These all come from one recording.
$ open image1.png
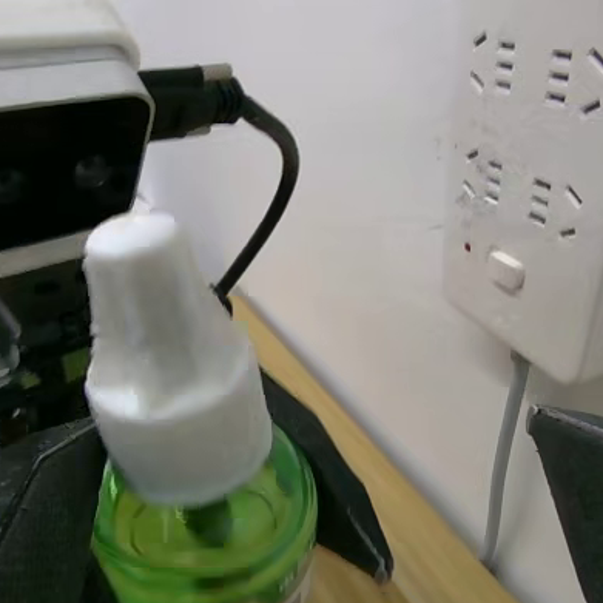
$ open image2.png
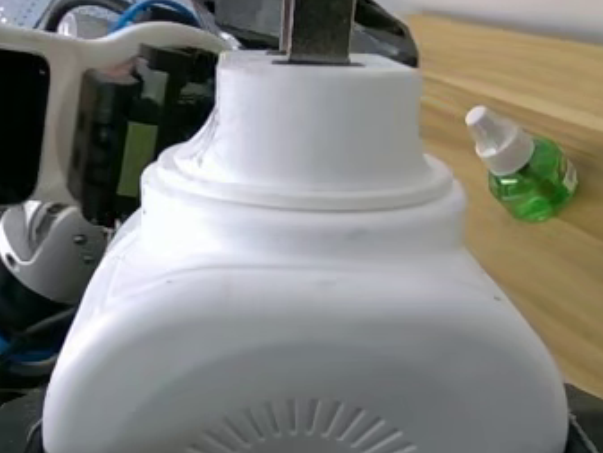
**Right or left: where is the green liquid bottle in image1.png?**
Left.

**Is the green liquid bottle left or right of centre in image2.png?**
Right.

